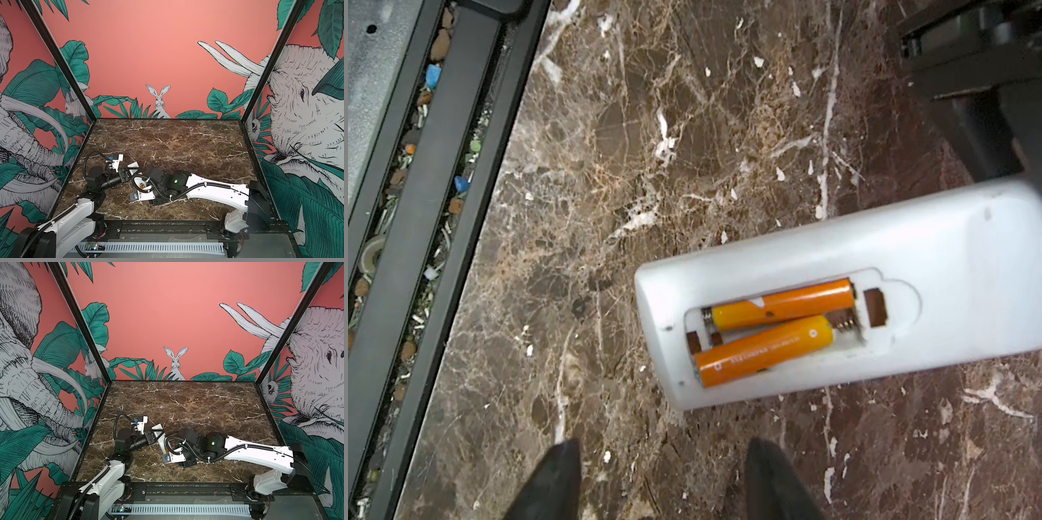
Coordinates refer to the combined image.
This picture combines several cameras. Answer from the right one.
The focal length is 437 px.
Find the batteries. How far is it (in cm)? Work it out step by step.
Position in the image: (783, 305)
Edge pixels: (704, 324), (854, 292)
Size in pixels = sqrt((854 - 704)^2 + (324 - 292)^2) = 153 px
Actual size ≈ 4.7 cm
Depth = focal length * actual size / size in pixels = 437 * 4.7 / 153 = 13.4 cm
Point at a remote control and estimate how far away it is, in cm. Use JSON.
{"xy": [951, 281], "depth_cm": 12.6}
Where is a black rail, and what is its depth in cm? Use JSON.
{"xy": [454, 150], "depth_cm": 23.2}
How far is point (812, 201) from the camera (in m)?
0.289
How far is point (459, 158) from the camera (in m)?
0.233
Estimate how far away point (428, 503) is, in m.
0.221
